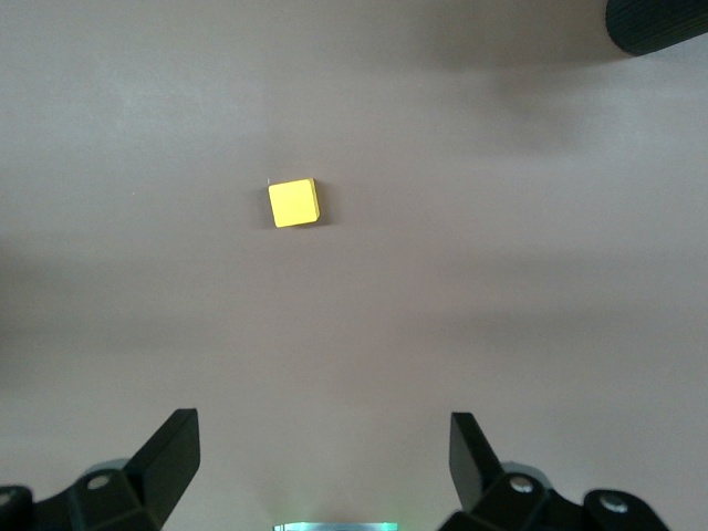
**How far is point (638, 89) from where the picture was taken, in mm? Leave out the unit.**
506

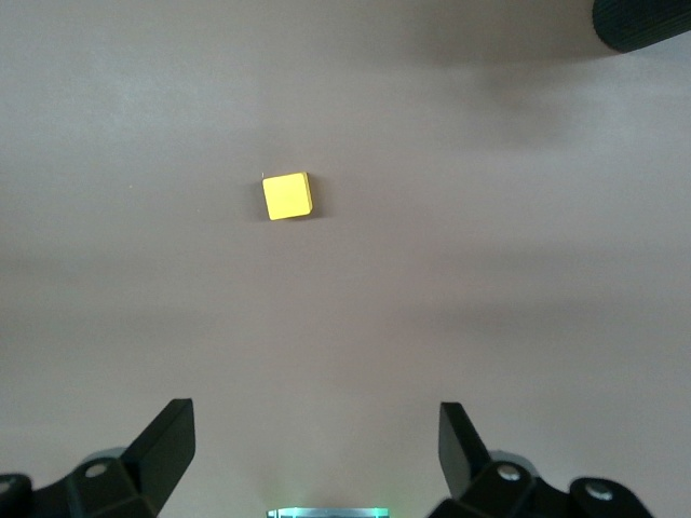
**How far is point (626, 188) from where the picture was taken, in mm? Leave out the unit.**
535

